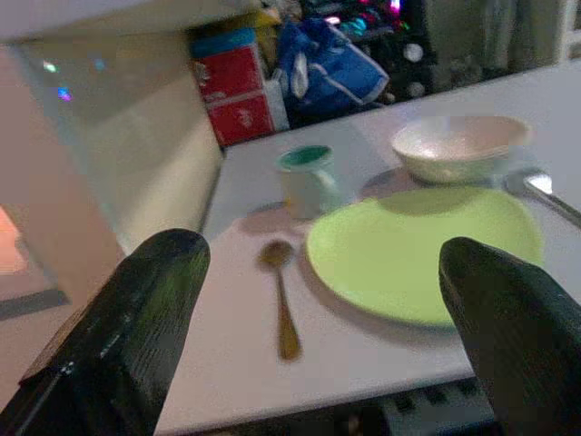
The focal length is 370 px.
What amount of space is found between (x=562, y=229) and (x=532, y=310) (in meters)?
0.382

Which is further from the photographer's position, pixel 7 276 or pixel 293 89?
pixel 293 89

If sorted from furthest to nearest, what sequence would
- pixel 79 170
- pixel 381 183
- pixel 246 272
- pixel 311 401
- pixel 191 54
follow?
pixel 191 54 → pixel 381 183 → pixel 246 272 → pixel 79 170 → pixel 311 401

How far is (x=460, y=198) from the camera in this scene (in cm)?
43.7

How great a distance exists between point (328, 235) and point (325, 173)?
0.251 feet

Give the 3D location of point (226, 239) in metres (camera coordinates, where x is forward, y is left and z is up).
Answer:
(0.500, 0.092, -0.030)

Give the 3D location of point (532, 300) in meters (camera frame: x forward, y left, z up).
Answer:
(0.067, -0.043, -0.015)

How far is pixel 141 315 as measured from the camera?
6.5 centimetres

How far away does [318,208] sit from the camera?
0.467 meters

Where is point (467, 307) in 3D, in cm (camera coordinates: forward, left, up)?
(8.5, -4.0, -2.1)

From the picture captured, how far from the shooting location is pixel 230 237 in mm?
503

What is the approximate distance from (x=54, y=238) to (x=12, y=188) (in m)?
0.061

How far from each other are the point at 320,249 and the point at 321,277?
0.049 metres

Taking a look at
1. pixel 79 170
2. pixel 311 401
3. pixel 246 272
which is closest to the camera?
pixel 311 401

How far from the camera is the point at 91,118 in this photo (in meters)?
0.367

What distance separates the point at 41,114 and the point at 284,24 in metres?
0.738

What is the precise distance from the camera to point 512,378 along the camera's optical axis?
7.1 cm

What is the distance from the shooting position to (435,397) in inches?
10.27

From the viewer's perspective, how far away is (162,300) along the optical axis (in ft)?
0.238

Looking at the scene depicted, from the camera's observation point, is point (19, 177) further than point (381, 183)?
No

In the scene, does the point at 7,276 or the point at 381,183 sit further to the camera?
the point at 381,183

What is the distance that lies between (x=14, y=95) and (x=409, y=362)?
0.384m

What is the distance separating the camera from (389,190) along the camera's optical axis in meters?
0.511
